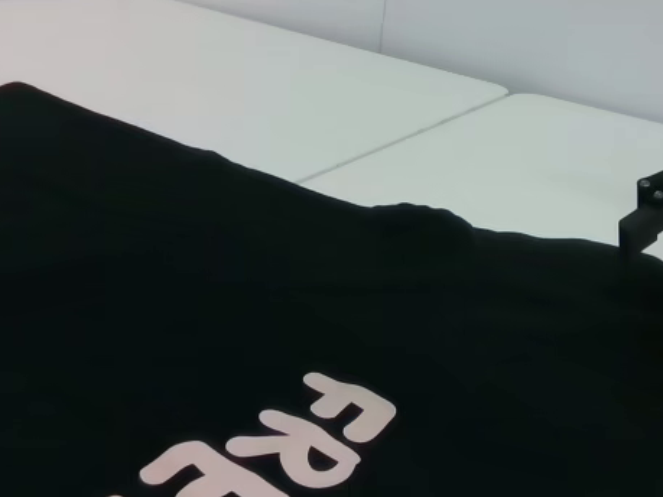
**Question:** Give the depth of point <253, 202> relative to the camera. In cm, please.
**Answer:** 56.5 cm

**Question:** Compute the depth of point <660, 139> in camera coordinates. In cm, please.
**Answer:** 80.6 cm

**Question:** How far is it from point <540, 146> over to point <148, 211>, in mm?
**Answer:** 366 mm

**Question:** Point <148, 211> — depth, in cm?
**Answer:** 53.8 cm

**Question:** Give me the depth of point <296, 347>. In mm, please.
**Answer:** 419 mm

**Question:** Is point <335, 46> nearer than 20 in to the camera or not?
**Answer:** no

